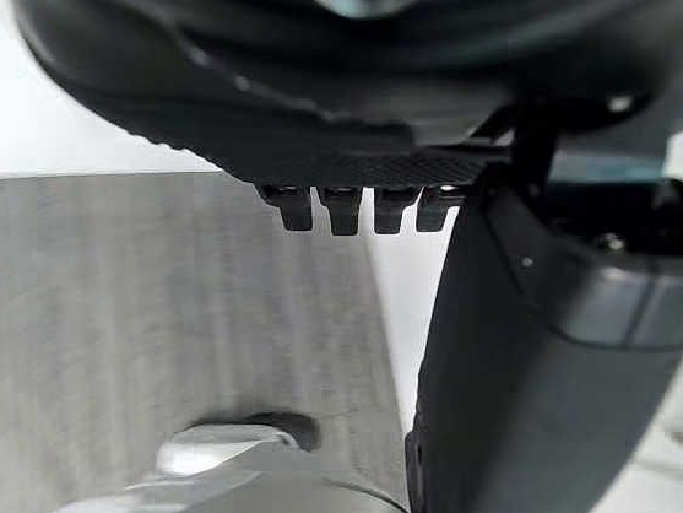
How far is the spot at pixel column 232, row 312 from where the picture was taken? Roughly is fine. Approximately 57 centimetres
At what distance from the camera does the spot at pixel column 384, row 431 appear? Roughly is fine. Approximately 58 centimetres
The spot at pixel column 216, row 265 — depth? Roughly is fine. Approximately 58 centimetres
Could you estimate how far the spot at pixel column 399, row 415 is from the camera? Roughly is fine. Approximately 59 centimetres
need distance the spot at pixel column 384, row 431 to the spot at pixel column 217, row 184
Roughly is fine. Approximately 48 centimetres
